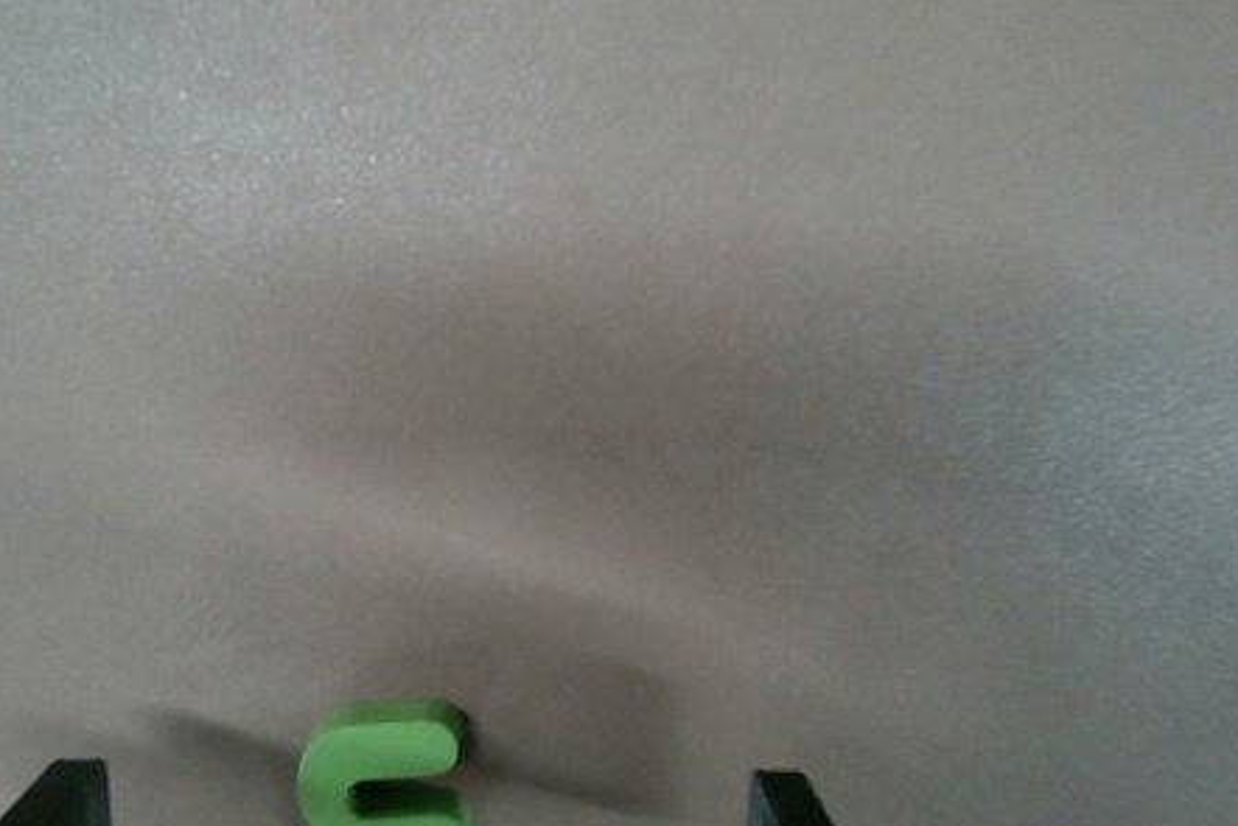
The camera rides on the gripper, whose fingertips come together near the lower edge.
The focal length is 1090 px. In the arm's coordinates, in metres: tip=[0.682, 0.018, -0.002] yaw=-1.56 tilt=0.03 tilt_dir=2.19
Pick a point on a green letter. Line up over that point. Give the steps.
Green letter: pixel (385, 785)
Spot straight below the gripper: (430, 820)
Error right in the image: about -0.007 m
Error up in the image: about 0.004 m
Image right, in the arm's axes = (cos(yaw), sin(yaw)) = (cos(-1.56), sin(-1.56)) = (0.011, -1.000)
Image up, in the arm's axes = (-sin(yaw), cos(yaw)) = (1.000, 0.011)
Move = error right * image right + error up * image up = -0.007 * (0.011, -1.000) + 0.004 * (1.000, 0.011) = (0.004, 0.007) m
Target = tip + move = (0.682, 0.018) + (0.004, 0.007) = (0.686, 0.025) m
Distance to move = sqrt(0.004^2 + 0.007^2) = 0.008 m
Already lined up (within 0.02 m)? 0.008 < 0.02, so yes
